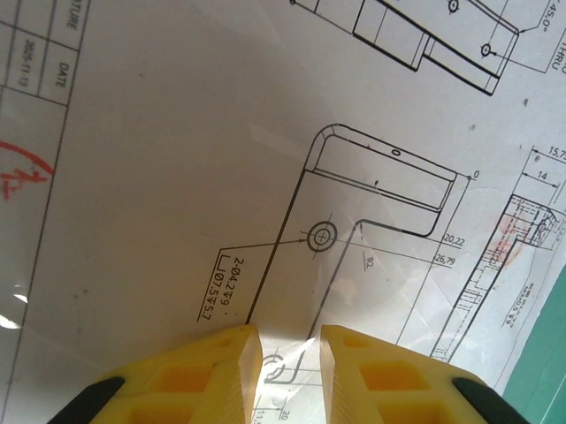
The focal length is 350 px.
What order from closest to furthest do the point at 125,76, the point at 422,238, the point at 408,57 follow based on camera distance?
the point at 125,76, the point at 408,57, the point at 422,238

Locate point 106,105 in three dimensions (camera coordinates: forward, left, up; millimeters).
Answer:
(61, 31, 19)

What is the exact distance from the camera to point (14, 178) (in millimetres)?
61

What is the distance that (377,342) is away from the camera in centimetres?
7.8

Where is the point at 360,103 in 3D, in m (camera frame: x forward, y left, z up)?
(0.080, -0.018, 0.025)

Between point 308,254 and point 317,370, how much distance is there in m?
0.04

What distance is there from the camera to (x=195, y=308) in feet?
0.26

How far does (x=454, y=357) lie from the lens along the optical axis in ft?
0.40

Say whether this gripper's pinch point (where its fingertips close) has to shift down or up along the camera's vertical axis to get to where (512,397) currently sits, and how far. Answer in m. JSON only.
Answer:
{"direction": "down", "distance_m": 0.042}

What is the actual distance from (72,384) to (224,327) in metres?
0.04

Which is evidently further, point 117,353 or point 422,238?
point 422,238

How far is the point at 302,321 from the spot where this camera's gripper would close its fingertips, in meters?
0.007

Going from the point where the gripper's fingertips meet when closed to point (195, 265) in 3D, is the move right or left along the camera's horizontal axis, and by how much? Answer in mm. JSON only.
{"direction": "left", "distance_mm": 20}

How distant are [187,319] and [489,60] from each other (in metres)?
0.10

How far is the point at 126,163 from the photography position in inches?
2.60

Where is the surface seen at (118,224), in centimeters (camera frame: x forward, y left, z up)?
(6.9, 3.2, -0.2)

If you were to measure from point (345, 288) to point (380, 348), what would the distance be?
0.02m

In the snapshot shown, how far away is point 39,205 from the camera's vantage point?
0.06 m

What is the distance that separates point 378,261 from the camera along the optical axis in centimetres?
9.7

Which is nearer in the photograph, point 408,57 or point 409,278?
point 408,57

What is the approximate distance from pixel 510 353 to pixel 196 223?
13.0cm

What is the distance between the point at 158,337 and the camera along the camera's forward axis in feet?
0.26

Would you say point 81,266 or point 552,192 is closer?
point 81,266

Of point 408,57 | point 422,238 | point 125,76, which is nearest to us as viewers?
point 125,76

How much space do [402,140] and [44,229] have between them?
8.1cm

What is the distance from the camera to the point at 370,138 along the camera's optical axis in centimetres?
8.4

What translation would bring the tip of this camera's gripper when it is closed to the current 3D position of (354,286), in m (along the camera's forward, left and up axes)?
(0.003, -0.019, 0.014)
